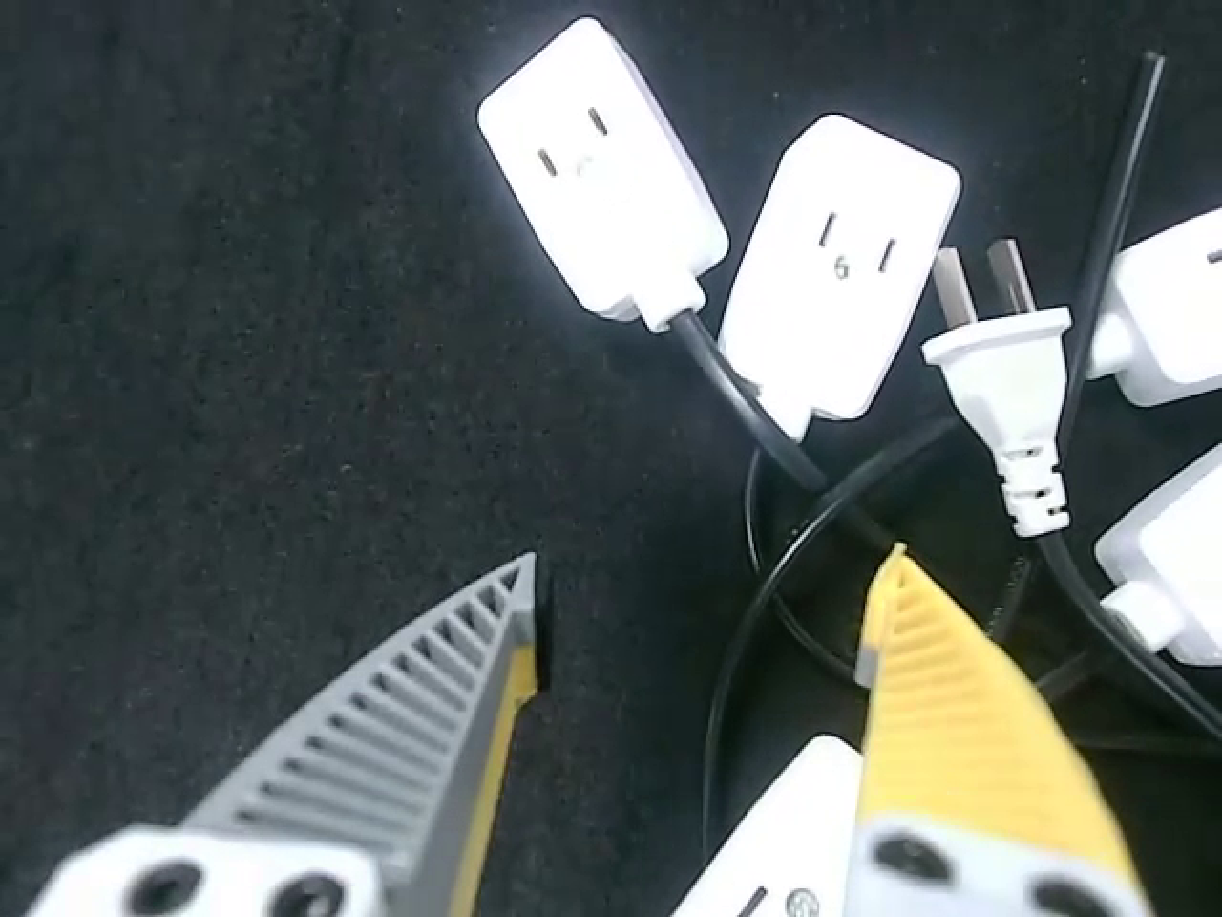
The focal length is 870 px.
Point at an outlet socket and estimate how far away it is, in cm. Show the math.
Pixel: (596, 174)
Edge pixels: (531, 57), (679, 309)
Span in pixels = √((679 - 531)² + (309 - 57)²) = 292 px
Actual span ≈ 5.4 cm
Depth = focal length · actual span / span in pixels = 870 · 5.4 / 292 = 16.1 cm
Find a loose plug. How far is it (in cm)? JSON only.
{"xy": [1005, 373], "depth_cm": 14.9}
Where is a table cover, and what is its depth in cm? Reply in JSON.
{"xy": [230, 287], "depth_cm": 17.5}
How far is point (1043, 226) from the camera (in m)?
0.17
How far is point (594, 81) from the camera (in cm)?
15.8
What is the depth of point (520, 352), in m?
0.17
